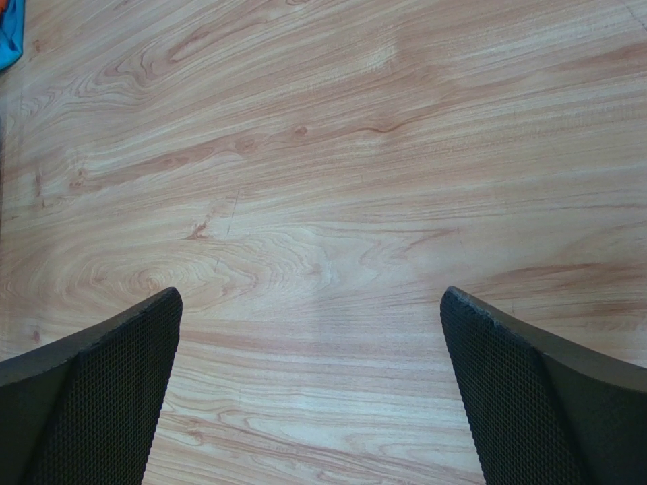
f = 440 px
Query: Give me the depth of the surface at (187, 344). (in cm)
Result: ~31.8 cm
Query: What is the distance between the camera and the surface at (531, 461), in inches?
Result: ~3.5 in
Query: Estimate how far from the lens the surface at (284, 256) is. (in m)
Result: ~0.277 m
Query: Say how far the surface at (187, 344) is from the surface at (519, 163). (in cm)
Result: ~25.0 cm
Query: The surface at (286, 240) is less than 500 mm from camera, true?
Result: Yes
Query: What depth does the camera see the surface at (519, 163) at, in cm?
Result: ~20.6 cm
